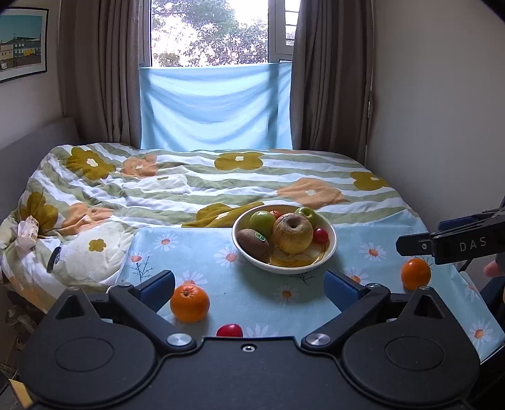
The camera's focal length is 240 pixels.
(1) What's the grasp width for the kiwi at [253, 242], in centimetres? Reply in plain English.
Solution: The span of the kiwi at [253, 242] from edge to edge is 4.0 centimetres.
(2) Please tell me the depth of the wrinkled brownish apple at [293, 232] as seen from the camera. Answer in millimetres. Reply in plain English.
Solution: The wrinkled brownish apple at [293, 232] has a depth from the camera of 385 millimetres.
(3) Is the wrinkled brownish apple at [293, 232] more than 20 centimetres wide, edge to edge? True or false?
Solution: False.
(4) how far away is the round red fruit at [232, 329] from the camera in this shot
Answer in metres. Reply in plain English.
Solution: From the lens, the round red fruit at [232, 329] is about 0.280 metres away.
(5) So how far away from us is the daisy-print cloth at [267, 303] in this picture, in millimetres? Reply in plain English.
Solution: From the lens, the daisy-print cloth at [267, 303] is about 341 millimetres away.
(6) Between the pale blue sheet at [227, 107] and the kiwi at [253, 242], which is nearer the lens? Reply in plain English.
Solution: Comparing the kiwi at [253, 242] with the pale blue sheet at [227, 107], the nearer to the camera is the kiwi.
